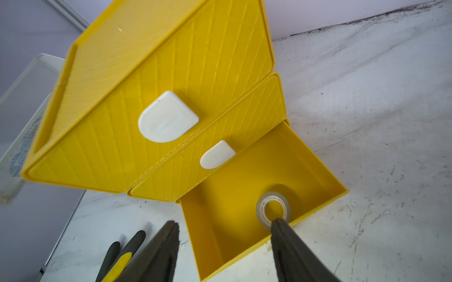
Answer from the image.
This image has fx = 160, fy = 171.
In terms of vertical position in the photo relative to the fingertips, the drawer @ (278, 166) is further up.
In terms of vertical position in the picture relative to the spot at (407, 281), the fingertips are further up.
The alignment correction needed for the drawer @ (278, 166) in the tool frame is 0.085m right and 0.060m down.
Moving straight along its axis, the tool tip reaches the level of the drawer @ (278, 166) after 0.142m.
